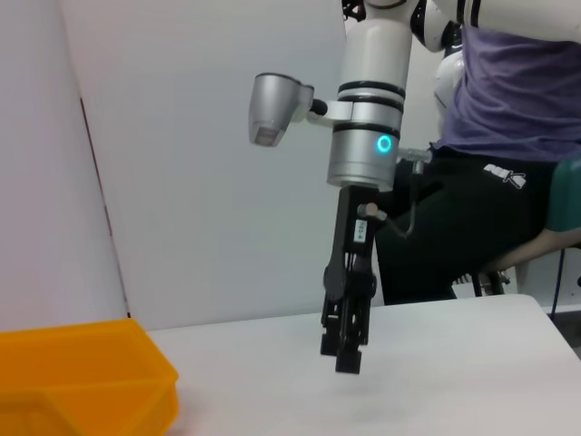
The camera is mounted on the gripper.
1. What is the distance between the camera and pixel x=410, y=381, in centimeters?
56.8
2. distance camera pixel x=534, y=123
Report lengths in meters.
1.050
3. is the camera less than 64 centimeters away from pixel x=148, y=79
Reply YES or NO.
NO
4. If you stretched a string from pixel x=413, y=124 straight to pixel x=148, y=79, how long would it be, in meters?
1.453
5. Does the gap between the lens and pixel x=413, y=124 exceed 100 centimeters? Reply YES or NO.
YES
